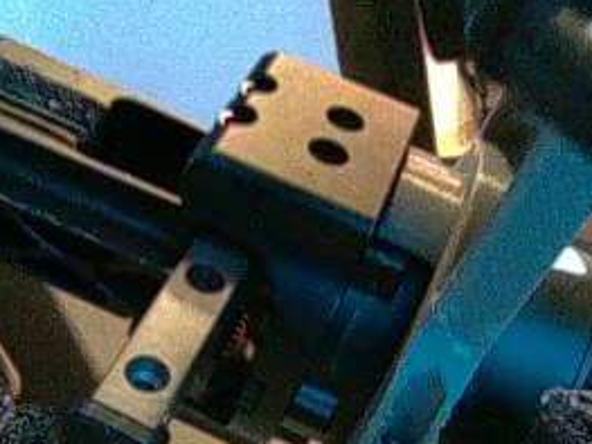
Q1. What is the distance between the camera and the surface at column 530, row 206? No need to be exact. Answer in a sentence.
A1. The depth is 11 centimeters.

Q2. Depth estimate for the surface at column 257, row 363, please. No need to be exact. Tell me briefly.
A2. Somewhere near 14 centimeters.

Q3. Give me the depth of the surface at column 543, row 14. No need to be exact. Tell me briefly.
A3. Estimated at 8 centimeters.

